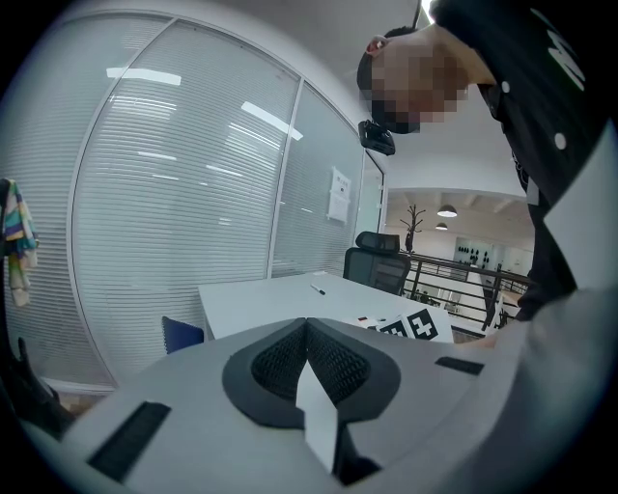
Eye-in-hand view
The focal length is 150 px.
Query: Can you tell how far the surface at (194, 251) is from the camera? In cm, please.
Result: 60 cm
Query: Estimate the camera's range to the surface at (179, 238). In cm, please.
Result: 54 cm
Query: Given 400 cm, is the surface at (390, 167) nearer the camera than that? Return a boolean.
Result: true
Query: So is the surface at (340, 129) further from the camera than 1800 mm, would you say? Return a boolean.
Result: false
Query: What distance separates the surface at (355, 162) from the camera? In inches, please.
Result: 56 in
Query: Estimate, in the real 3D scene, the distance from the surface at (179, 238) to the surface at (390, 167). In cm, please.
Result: 295 cm
